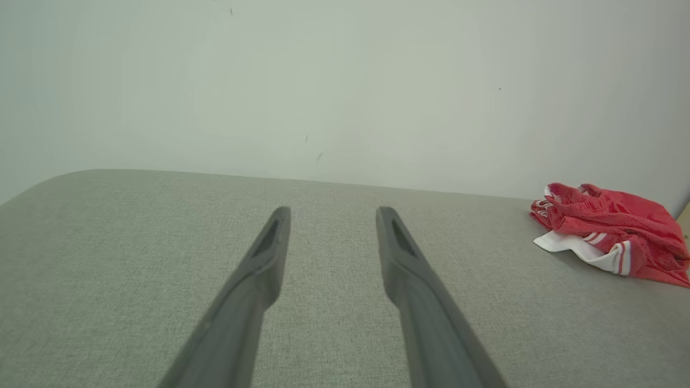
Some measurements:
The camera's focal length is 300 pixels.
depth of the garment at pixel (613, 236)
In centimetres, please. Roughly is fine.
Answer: 38 centimetres
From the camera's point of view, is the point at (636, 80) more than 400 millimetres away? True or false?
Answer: True
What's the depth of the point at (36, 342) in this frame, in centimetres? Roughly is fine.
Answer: 18 centimetres
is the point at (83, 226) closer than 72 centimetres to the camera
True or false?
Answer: True
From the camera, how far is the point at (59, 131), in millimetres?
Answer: 494 millimetres
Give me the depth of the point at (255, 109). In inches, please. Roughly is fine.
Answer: 22 inches
